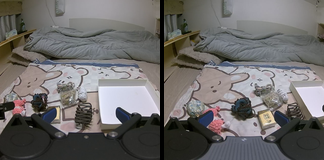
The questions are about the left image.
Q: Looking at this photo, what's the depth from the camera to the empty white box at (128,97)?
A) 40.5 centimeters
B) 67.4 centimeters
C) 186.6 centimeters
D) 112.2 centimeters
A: A
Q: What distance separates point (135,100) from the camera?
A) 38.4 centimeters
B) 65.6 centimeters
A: A
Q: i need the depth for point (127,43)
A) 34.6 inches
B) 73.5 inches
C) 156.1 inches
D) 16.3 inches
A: A
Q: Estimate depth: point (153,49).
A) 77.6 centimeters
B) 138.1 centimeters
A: A
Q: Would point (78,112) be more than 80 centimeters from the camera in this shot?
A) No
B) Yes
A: A
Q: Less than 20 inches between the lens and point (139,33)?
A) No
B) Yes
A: A
